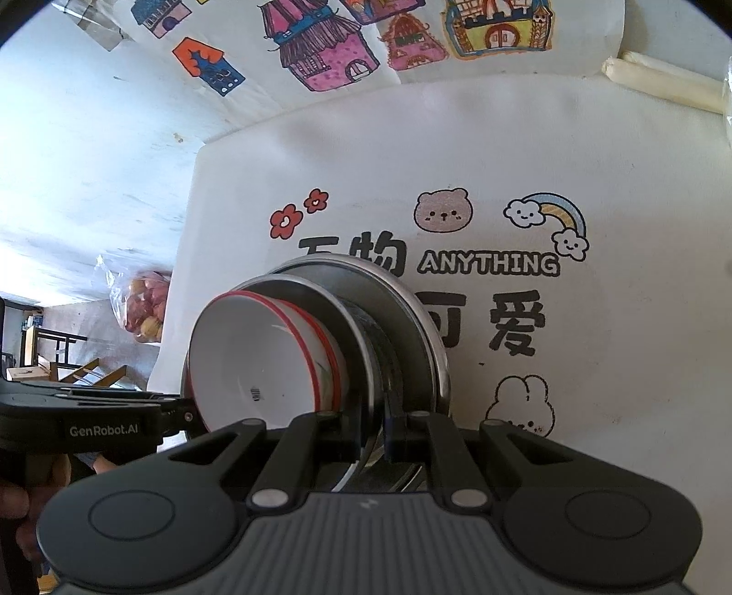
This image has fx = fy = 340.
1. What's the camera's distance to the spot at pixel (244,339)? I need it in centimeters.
15.7 cm.
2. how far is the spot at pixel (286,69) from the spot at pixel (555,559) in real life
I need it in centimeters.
33.9 cm.
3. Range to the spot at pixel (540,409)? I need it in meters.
0.170 m.
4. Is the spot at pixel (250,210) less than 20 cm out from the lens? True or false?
False.
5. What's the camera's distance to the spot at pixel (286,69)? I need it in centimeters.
23.7 cm.
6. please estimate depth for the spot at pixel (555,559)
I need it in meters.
0.035 m.
